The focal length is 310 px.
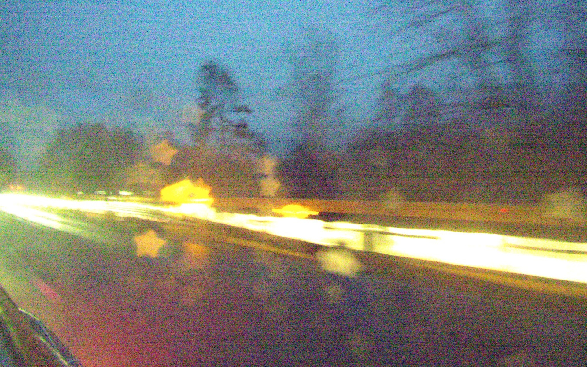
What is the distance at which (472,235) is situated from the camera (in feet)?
31.6

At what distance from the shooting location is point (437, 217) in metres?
10.3

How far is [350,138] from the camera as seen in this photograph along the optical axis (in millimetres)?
56193

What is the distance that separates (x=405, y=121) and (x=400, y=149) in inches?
118

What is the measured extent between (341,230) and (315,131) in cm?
1926

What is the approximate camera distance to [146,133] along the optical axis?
6209 centimetres

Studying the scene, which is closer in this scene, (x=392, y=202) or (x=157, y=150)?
(x=392, y=202)

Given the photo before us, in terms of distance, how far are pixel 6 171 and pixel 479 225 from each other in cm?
7892

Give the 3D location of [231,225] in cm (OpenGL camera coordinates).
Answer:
(-330, -240, -1750)

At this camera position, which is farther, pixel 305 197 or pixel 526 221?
pixel 305 197

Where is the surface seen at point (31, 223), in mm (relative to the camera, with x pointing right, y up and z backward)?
(-11546, -1768, -13677)

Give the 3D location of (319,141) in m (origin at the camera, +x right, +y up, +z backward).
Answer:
(3.03, 3.95, -29.92)

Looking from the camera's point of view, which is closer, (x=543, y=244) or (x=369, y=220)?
(x=543, y=244)

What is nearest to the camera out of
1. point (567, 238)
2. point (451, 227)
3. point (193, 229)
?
point (567, 238)

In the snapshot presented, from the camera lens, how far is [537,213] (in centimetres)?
859

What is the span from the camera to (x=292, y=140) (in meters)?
30.0

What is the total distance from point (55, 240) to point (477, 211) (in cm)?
1259

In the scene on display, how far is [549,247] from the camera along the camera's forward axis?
836 cm

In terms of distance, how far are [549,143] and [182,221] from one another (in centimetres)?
1788

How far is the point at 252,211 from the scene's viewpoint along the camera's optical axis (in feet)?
52.9

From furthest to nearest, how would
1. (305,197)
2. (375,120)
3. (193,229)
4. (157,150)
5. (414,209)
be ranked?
(157,150) → (375,120) → (193,229) → (305,197) → (414,209)

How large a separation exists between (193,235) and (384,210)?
13603 millimetres

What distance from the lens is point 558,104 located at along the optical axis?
16497 millimetres
